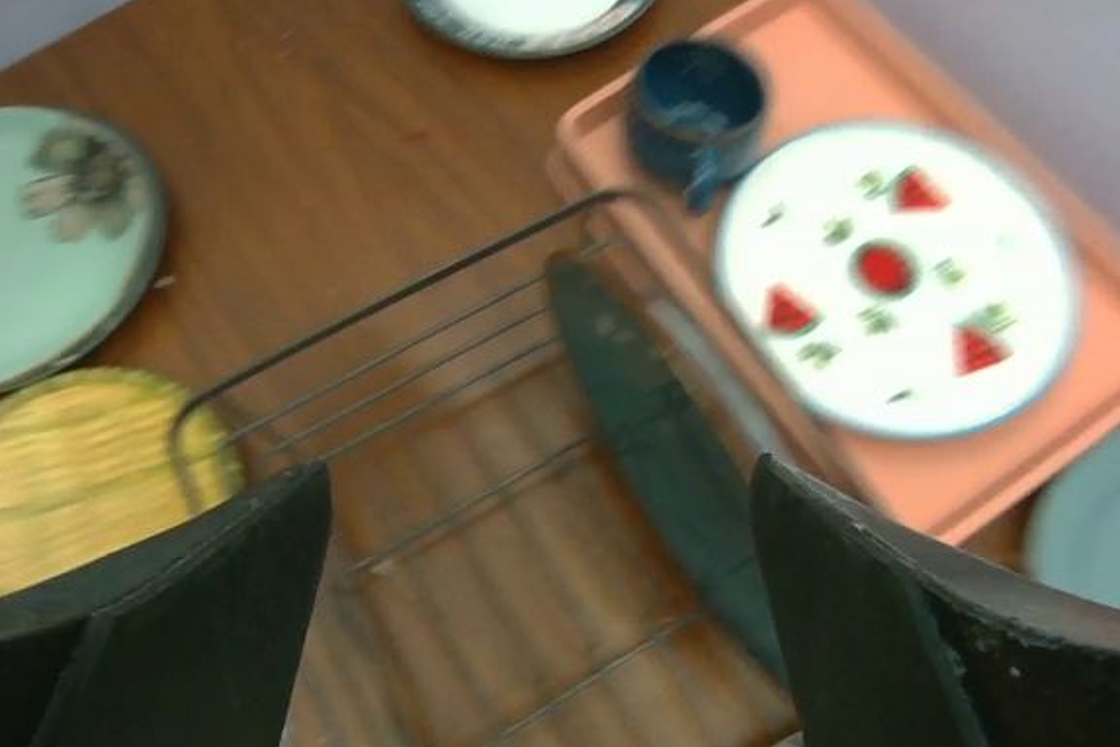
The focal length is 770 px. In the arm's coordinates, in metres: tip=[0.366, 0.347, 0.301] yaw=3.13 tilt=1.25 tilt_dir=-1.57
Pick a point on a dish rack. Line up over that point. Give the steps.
Dish rack: at (518, 673)
Going straight down, the gripper lands at: (568, 607)
Gap right in the picture ≈ -0.026 m
Gap up in the picture ≈ -0.034 m
Picture right, in the arm's axes = (cos(yaw), sin(yaw)) = (cos(3.13), sin(3.13)) = (-1.000, 0.012)
Picture up, in the arm's axes = (-sin(yaw), cos(yaw)) = (-0.012, -1.000)
Move = gap right · picture right + gap up · picture up = -0.026 · (-1.000, 0.012) + (-0.034) · (-0.012, -1.000) = (0.026, 0.034) m
New position = tip + move = (0.366, 0.347) + (0.026, 0.034) = (0.392, 0.381) m
Length of the move = √(0.026² + 0.034²) = 0.043 m
Already lined up (within 0.02 m)? 0.043 ≥ 0.02, so no
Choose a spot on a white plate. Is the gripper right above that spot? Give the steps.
White plate: at (896, 272)
Going straight down, the gripper lands at: (568, 607)
Gap right in the picture ≈ 0.195 m
Gap up in the picture ≈ 0.186 m
Picture right, in the arm's axes = (cos(yaw), sin(yaw)) = (cos(3.13), sin(3.13)) = (-1.000, 0.012)
Picture up, in the arm's axes = (-sin(yaw), cos(yaw)) = (-0.012, -1.000)
Move = gap right · picture right + gap up · picture up = 0.195 · (-1.000, 0.012) + 0.186 · (-0.012, -1.000) = (-0.197, -0.184) m
New position = tip + move = (0.366, 0.347) + (-0.197, -0.184) = (0.169, 0.163) m
Length of the move = √((-0.197)² + (-0.184)²) = 0.270 m
Lined up (within 0.02 m)? 0.270 ≥ 0.02, so no
